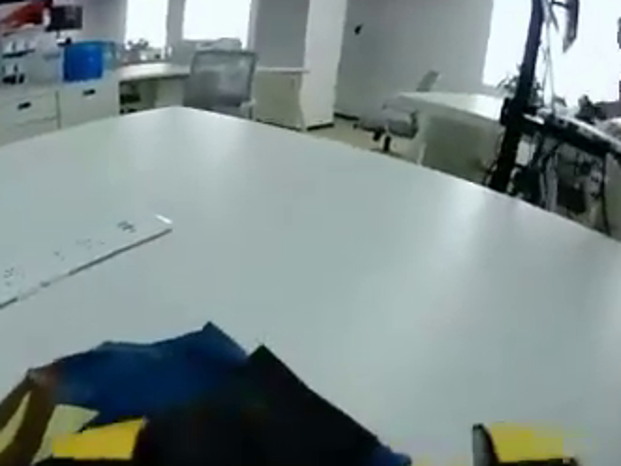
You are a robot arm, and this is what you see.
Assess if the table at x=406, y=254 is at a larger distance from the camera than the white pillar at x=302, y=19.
No
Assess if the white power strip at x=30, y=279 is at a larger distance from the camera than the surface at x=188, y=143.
No
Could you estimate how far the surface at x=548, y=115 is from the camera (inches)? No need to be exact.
23 in from the camera.
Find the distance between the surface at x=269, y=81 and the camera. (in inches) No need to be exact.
Roughly 144 in.
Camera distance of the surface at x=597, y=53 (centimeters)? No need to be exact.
292 cm or so.
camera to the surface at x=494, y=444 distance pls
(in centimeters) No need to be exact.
It's about 9 cm away.
